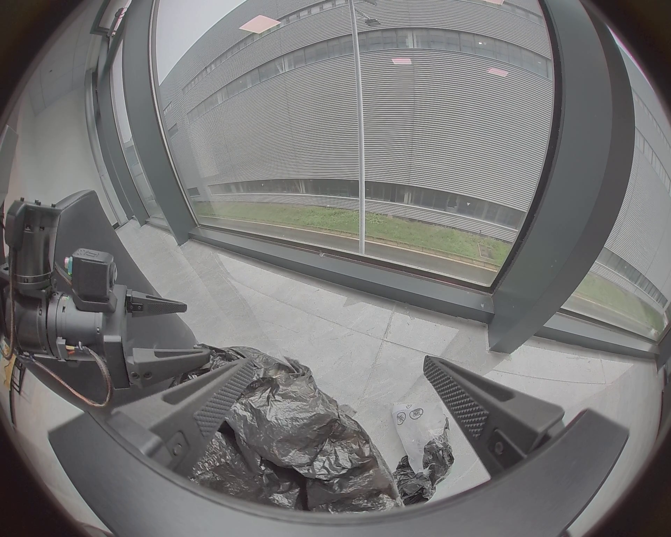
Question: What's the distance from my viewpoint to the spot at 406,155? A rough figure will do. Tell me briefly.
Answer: That's 330 mm.

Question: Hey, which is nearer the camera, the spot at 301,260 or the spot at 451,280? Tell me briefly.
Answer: The spot at 451,280 is nearer the lens.

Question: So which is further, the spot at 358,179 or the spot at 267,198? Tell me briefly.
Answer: The spot at 267,198 is the more distant one.

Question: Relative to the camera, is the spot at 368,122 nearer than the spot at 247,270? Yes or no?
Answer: Yes

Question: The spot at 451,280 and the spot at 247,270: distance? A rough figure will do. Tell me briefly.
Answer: 648 mm

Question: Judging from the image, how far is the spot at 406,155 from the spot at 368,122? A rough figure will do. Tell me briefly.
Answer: My estimate is 108 mm.

